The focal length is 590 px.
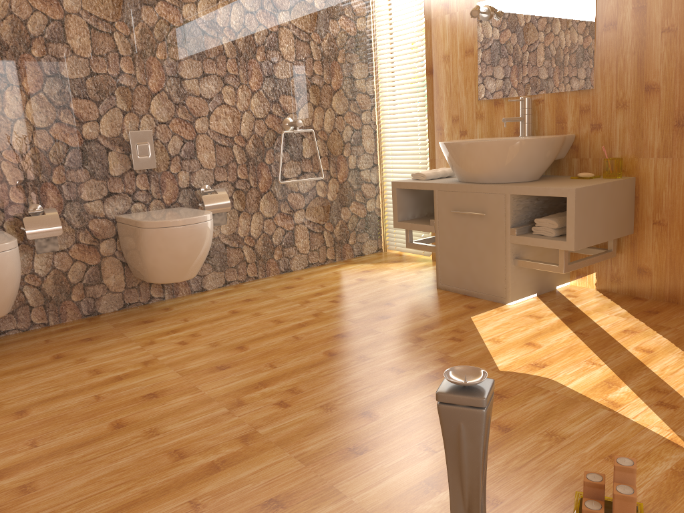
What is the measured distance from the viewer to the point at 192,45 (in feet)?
10.5

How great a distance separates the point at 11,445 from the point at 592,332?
2.12 metres

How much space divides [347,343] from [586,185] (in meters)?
1.22

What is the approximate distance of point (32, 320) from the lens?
2896 millimetres

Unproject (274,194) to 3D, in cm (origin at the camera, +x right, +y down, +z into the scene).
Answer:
(-42, -38, 363)

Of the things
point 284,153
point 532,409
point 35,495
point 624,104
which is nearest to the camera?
point 35,495

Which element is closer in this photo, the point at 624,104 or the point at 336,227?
the point at 624,104

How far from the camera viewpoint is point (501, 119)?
327cm

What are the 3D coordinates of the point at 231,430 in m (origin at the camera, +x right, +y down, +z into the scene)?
(-0.33, 0.53, 1.79)

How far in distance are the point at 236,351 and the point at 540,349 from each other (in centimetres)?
121

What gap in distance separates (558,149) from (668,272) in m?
0.75

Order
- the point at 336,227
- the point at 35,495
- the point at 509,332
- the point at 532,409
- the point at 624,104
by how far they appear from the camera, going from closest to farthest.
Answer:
1. the point at 35,495
2. the point at 532,409
3. the point at 509,332
4. the point at 624,104
5. the point at 336,227

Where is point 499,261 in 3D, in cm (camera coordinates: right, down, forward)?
(75, 2, 283)

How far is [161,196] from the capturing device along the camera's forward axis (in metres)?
3.21

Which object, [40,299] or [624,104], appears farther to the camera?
[40,299]

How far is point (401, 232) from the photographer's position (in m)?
4.11

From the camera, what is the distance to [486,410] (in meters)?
0.89

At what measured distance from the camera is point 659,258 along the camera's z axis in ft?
8.93

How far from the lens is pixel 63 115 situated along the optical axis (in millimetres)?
2865

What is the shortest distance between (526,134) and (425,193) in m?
0.66

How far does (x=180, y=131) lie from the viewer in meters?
3.23

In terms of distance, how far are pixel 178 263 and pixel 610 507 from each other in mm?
2142
